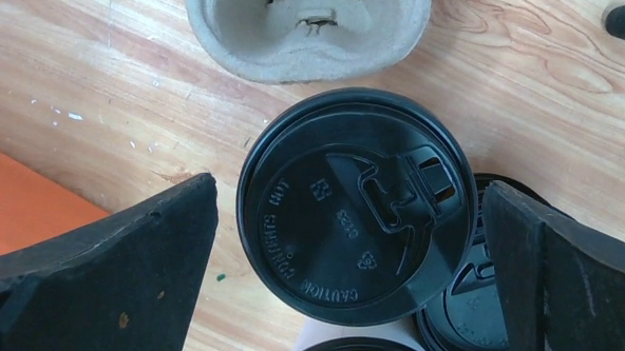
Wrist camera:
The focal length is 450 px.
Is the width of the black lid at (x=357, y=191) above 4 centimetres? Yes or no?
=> yes
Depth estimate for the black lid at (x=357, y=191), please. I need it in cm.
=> I'd estimate 14.7 centimetres.
